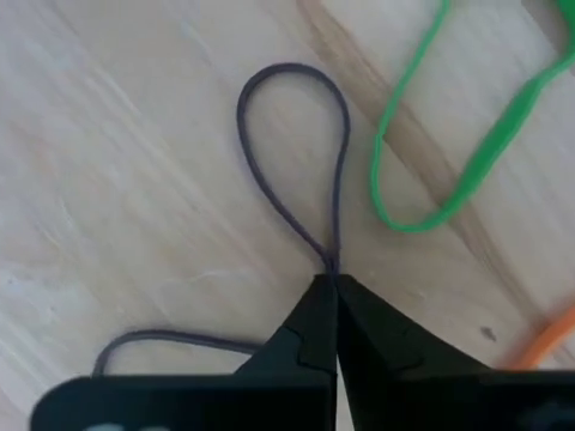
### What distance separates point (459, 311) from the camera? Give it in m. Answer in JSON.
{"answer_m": 0.104}

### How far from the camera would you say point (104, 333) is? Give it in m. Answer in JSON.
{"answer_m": 0.113}

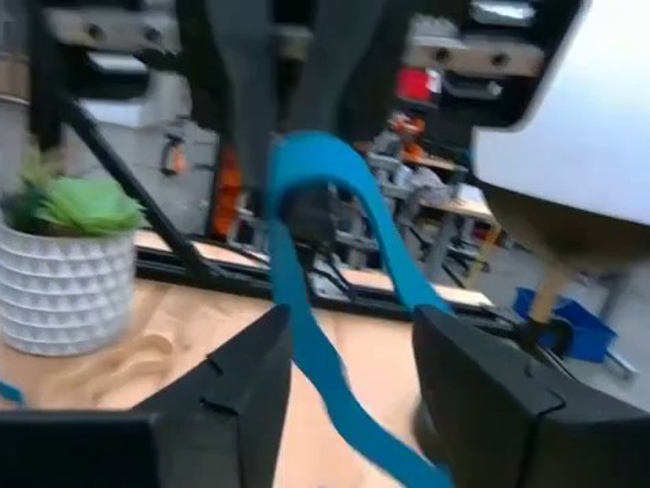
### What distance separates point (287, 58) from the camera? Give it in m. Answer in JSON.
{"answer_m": 0.149}

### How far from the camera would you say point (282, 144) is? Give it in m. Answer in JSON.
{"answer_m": 0.103}

